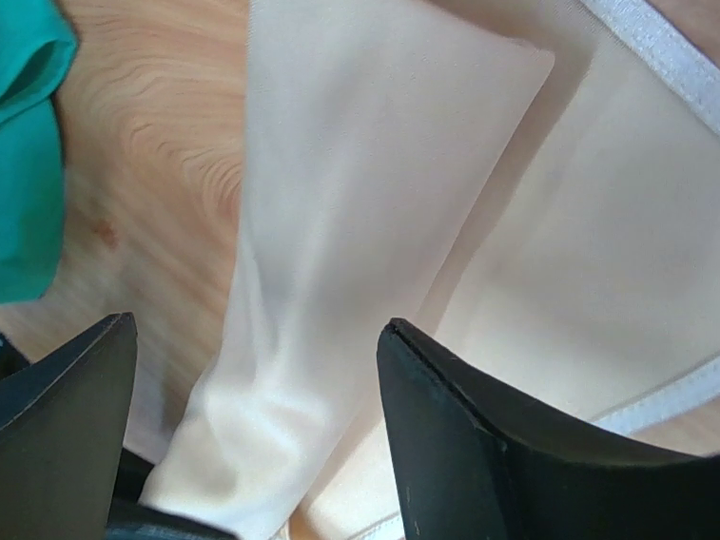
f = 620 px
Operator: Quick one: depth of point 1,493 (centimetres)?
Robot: 6.8 cm
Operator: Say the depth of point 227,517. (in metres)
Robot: 0.221 m
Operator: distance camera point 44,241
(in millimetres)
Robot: 266 mm
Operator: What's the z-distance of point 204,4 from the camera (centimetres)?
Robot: 19.9 cm
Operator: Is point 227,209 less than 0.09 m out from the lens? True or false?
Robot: false
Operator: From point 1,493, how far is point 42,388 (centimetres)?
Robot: 2.5 cm
